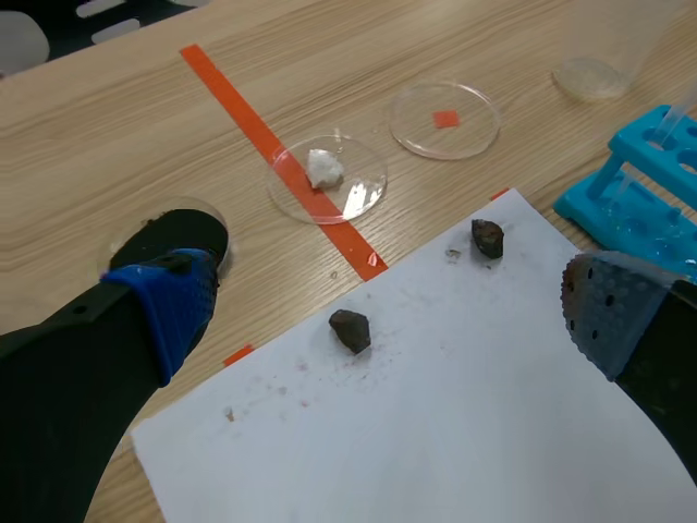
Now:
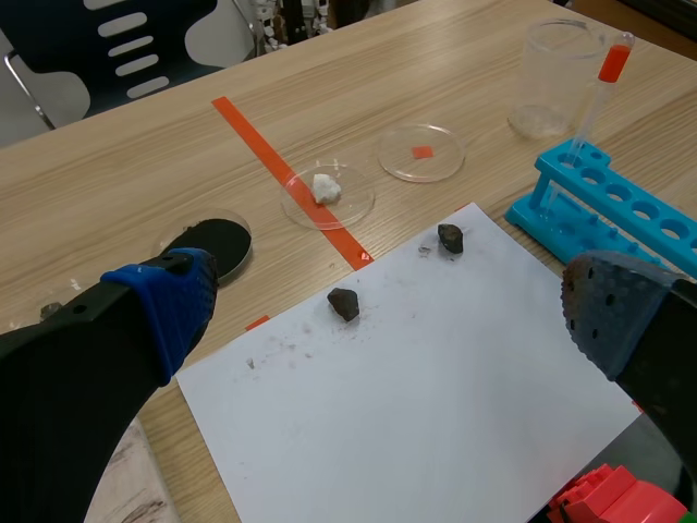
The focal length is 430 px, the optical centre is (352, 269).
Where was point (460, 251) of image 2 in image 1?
[499, 255]
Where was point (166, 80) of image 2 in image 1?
[136, 22]
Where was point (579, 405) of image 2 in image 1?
[665, 477]
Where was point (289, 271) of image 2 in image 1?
[278, 282]
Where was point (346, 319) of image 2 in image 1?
[354, 351]
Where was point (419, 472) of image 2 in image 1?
out of view
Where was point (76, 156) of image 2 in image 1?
[7, 122]
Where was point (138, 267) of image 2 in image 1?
on the gripper
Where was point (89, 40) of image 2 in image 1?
out of view
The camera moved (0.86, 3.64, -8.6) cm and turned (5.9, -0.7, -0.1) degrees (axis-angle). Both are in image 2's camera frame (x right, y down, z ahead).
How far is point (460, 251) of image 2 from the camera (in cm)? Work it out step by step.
In image 1: (499, 255)
Lens distortion: small
Without the rotation = (499, 255) rotated by (-5.9, 0.7, 0.1) degrees = (505, 300)
Disparity in y = 300 - 251 = 49 px
Pixels from centre = 300 - 269 = 31 px
Depth = (focal length * move down - pixels from centre * move ahead) / disparity = (430 * 3.64 - 31 * (-8.6)) / 49 = (1565.2 - (-266.6)) / 49 = 1831.8 / 49 = 37.4 cm
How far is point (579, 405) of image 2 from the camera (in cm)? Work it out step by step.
In image 1: (665, 477)
Lens distortion: small
Without the rotation = (665, 477) rotated by (-5.9, 0.7, 0.1) degrees = (691, 538)
Disparity in y = 538 - 405 = 133 px
Pixels from centre = 538 - 269 = 269 px
Depth = (focal length * move down - pixels from centre * move ahead) / disparity = (430 * 3.64 - 269 * (-8.6)) / 133 = (1565.2 - (-2313.4)) / 133 = 3878.6 / 133 = 29.2 cm
